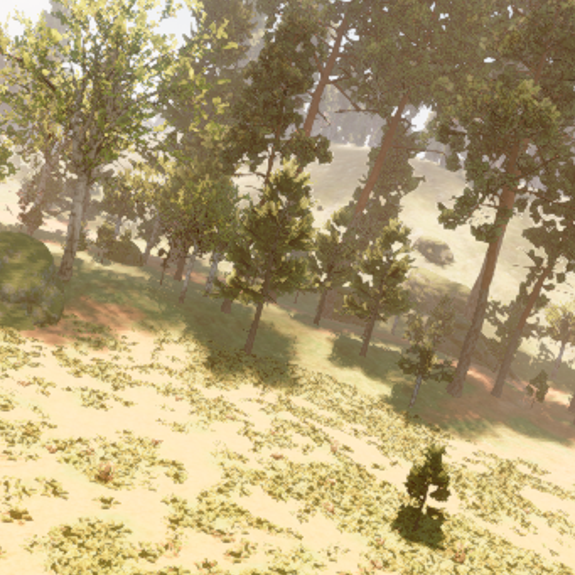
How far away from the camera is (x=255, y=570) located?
16.1 meters

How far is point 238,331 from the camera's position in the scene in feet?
141

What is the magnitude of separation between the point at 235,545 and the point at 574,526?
18354 millimetres

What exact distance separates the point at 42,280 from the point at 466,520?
28.5 metres

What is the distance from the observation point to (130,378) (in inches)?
1190

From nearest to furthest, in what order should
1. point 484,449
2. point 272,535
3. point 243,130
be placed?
point 272,535
point 484,449
point 243,130

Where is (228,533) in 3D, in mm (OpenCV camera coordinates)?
(-1929, 8022, 17972)

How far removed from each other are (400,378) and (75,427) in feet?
88.9

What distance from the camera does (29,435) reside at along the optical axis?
67.1 ft

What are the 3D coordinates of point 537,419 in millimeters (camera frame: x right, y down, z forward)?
(21197, 11070, 46123)

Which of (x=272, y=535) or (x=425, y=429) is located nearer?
(x=272, y=535)

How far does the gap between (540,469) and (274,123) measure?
29187 millimetres

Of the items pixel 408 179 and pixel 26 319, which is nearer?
pixel 26 319

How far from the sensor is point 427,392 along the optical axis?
4260 cm

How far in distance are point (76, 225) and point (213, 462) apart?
24.2 m

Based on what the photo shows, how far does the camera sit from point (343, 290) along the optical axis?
61.0 metres

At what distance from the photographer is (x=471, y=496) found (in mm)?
26733

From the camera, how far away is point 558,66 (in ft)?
141

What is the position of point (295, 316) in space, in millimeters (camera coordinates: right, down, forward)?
(850, 2747, 53906)

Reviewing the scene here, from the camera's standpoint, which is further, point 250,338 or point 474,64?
point 474,64

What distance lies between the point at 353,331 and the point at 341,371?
13438 mm

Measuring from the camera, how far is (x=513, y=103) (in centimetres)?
3977

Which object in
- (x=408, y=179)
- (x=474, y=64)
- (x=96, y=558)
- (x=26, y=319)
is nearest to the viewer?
(x=96, y=558)
